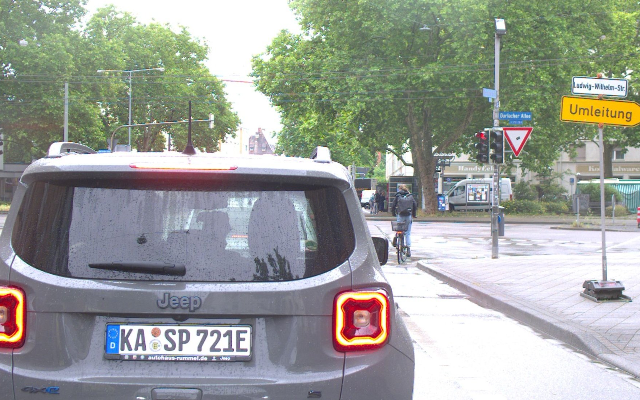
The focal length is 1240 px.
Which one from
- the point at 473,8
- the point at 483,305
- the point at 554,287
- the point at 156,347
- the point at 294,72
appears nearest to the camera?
the point at 156,347

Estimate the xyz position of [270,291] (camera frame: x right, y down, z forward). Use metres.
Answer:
(-0.17, 0.32, 4.36)

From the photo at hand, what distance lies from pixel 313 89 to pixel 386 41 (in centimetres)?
790

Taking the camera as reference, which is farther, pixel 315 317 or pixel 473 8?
pixel 473 8

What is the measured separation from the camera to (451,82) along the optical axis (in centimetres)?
7134

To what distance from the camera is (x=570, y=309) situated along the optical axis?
1563 centimetres

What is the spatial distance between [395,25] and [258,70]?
9623 mm

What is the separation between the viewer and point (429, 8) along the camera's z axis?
70.7m

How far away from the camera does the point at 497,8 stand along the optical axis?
68.6 m

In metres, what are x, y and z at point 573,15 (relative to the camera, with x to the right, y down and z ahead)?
(15.26, -11.09, 74.95)

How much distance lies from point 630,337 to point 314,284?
8895 millimetres

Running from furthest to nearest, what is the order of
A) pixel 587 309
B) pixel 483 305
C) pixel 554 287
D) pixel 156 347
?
pixel 554 287 → pixel 483 305 → pixel 587 309 → pixel 156 347

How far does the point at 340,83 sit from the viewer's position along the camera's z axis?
2826 inches

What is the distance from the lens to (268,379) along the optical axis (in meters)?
4.36

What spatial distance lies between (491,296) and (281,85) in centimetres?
5679

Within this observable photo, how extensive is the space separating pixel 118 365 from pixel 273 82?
238 feet

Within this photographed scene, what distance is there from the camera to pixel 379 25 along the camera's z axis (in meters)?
70.3

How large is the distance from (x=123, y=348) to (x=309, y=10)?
71.7m

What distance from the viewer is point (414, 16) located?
70712mm

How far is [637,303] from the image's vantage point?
1609 centimetres

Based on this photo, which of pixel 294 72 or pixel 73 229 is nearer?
pixel 73 229

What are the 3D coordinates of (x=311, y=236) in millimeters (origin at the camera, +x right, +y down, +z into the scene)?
(-30, 131, 4476)

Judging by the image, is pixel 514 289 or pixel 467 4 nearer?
pixel 514 289
